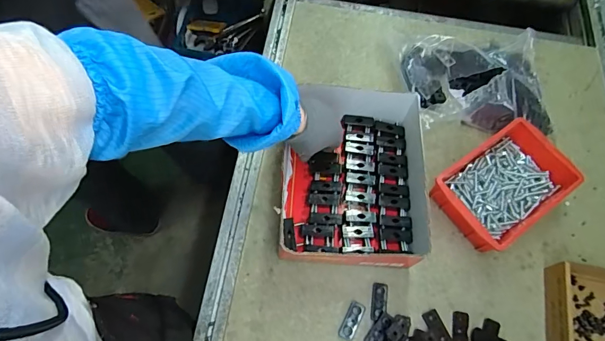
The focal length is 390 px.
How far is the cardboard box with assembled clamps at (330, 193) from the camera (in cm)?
58.0
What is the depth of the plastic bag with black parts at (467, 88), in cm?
66.6
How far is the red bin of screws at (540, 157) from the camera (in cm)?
60.3
